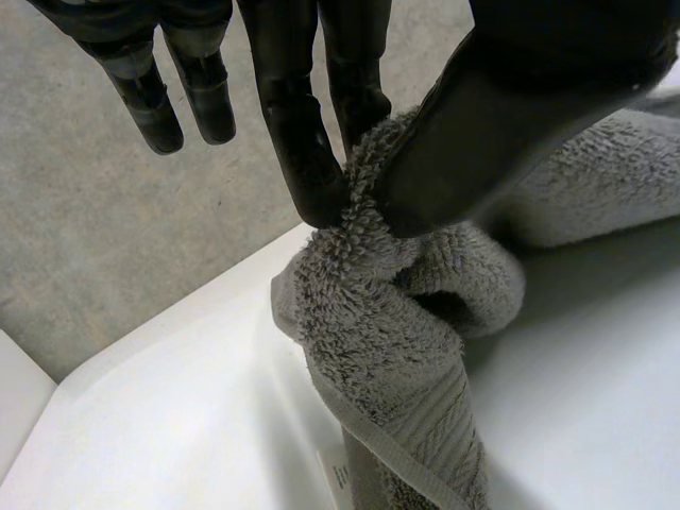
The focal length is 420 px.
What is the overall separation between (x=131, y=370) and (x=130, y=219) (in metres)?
0.25

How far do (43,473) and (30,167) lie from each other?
405 mm

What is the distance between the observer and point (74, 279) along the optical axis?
623 mm

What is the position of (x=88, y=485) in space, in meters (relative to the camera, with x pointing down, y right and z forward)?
(0.186, -0.207, 0.338)

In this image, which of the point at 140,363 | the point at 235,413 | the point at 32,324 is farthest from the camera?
the point at 32,324

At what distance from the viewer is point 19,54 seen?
54.7cm

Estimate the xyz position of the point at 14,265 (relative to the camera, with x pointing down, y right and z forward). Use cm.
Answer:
(0.9, -46.8, 59.2)

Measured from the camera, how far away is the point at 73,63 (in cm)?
56.8

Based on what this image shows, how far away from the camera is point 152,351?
1.706 ft

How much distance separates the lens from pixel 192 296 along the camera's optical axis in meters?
0.66

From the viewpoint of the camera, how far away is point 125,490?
0.31m

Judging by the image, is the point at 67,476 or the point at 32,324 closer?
the point at 67,476

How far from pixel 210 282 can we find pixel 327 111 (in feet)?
1.14

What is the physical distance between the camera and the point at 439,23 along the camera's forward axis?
29.20 inches

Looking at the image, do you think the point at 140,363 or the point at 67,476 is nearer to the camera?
the point at 67,476

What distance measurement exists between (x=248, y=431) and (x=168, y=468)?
6.7 cm

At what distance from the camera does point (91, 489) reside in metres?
0.33

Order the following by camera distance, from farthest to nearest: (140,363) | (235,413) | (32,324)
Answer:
1. (32,324)
2. (140,363)
3. (235,413)

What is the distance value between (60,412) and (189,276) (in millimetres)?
254

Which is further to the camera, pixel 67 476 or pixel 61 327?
pixel 61 327

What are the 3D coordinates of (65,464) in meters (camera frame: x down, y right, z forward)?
(0.195, -0.261, 0.391)

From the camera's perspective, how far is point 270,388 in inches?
13.27

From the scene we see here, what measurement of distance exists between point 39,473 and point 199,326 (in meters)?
0.21
